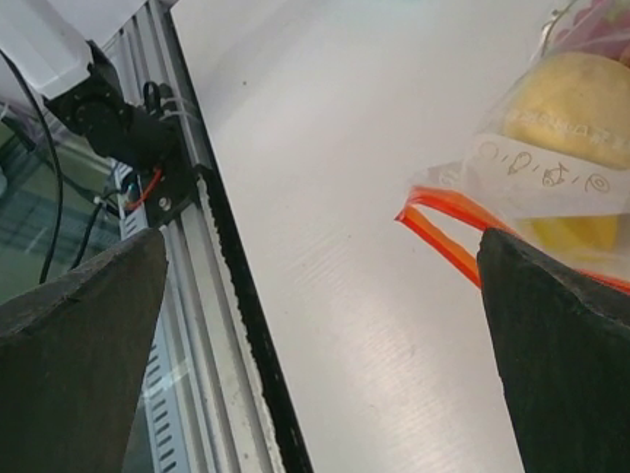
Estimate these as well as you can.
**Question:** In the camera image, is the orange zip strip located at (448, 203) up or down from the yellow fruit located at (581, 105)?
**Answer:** down

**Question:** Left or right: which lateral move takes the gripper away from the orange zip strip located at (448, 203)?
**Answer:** left

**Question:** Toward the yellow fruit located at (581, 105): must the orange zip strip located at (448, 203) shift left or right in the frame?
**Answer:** right

